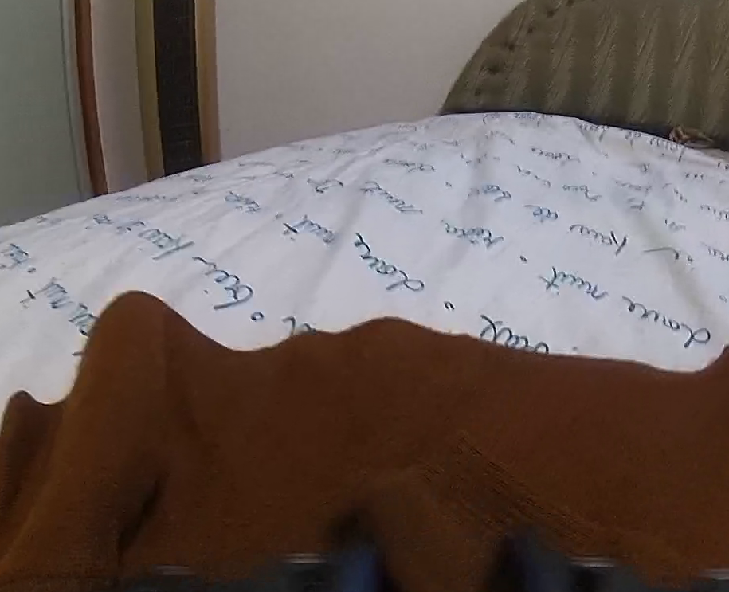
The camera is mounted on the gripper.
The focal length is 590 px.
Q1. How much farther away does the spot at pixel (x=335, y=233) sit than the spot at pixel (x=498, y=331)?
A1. Approximately 7.2 centimetres.

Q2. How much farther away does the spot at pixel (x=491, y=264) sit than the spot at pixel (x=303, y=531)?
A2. Approximately 18.7 centimetres.

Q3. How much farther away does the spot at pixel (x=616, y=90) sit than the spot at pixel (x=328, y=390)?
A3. Approximately 81.8 centimetres.

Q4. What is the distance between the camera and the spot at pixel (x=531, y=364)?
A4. Its depth is about 19.9 centimetres.

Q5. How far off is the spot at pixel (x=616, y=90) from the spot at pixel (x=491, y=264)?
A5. About 86.9 centimetres apart.

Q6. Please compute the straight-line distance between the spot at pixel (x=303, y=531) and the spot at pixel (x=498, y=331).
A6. Roughly 16.1 centimetres in a straight line.

